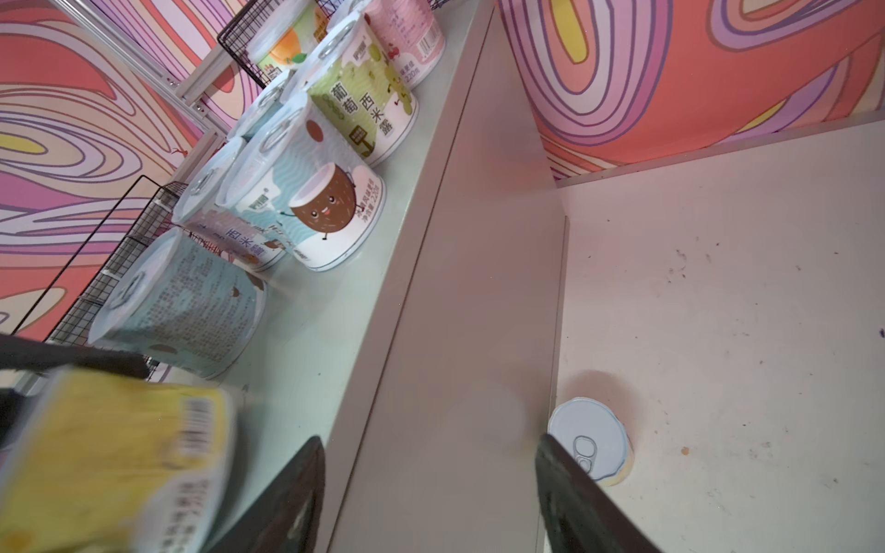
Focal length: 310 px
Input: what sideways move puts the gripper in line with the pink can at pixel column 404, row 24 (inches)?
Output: left: 0.4
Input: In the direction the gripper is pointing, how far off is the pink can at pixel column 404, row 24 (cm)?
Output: 21.6
